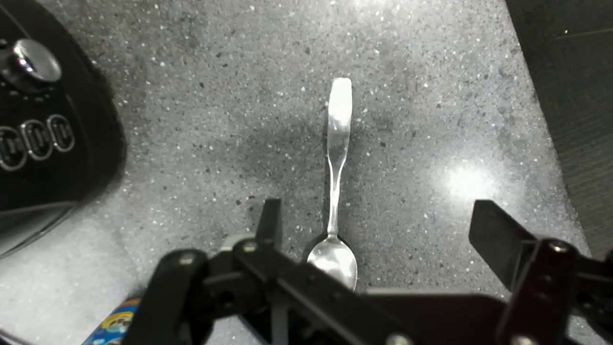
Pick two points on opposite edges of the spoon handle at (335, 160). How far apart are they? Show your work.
Real size ≈ 11.1 cm
Edges: (329, 236), (342, 78)
Size in the image = sqrt((342 - 329)^2 + (236 - 78)^2) = 159 px
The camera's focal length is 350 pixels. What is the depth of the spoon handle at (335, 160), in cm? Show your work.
Distance from the camera = focal length * real size / size in the image = 350 * 11.1 / 159 = 24.4 cm
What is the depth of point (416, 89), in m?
0.228
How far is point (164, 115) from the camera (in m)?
0.252
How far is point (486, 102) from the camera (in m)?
0.226
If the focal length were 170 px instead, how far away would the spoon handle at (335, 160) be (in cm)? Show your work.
Distance from the camera = focal length * real size / size in the image = 170 * 11.1 / 159 = 11.9 cm
